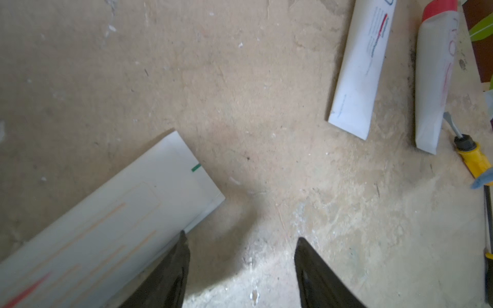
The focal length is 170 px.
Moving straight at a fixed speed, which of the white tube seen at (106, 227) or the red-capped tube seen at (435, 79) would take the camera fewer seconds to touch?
the white tube
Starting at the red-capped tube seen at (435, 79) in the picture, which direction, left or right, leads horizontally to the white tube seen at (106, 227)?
left
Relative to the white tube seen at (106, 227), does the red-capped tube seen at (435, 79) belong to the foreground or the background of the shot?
the background
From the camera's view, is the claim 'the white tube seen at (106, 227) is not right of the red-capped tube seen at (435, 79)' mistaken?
no
